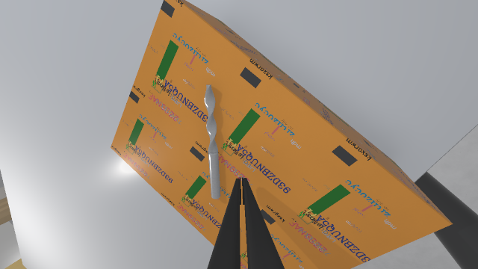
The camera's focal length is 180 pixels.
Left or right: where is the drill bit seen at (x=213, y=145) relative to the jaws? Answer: left
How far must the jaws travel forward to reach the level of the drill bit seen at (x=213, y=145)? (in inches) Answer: 0.5 inches
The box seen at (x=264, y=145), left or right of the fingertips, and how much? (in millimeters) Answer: 19 millimeters right
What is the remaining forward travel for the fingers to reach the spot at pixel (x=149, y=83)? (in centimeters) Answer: 3.5 centimeters
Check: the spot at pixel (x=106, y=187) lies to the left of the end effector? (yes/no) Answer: yes
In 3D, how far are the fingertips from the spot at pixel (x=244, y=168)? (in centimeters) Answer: 1.6 centimeters
